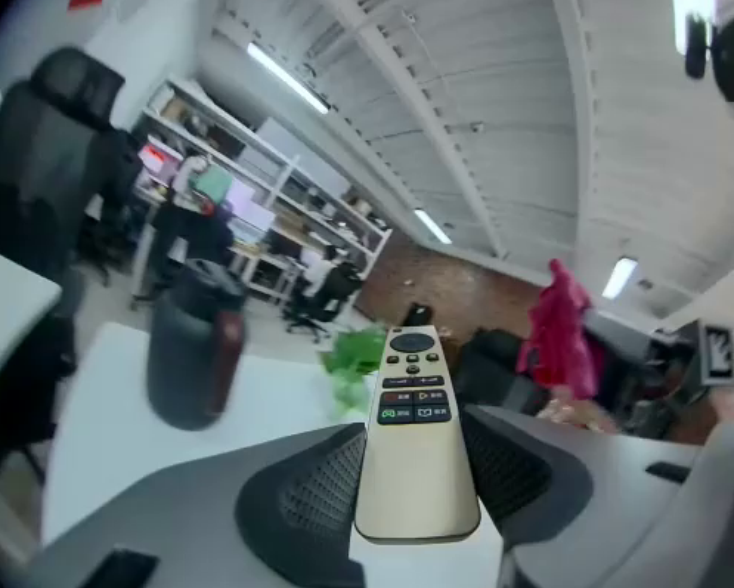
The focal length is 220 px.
[request] Work out which of the point at (398, 284) and the point at (315, 284) is closer to the camera.
[reply] point at (315, 284)
[request] How far away from the viewer does the point at (245, 262) sit (cm)? Number only.
[reply] 316
[request] What is the Euclidean distance between the point at (315, 284) and the point at (284, 172) (cm)? Number only.
[reply] 151
[request] Estimate the true distance between the point at (245, 262) and the point at (398, 284). Use cm. Number only.
[reply] 353
[request] Which is further off, the point at (613, 284) or the point at (427, 192)?
[reply] point at (427, 192)
